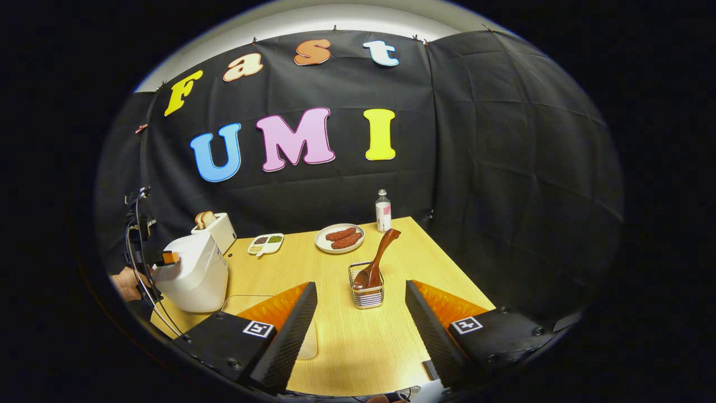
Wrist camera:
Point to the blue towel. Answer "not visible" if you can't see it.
not visible
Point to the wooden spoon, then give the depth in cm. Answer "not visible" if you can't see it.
(379, 258), 40.5 cm
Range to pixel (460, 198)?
roughly 85.9 cm
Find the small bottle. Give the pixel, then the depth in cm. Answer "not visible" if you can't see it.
(382, 211), 70.1 cm
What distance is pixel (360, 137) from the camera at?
roughly 83.6 cm
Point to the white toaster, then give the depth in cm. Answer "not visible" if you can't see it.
(215, 229), 57.7 cm
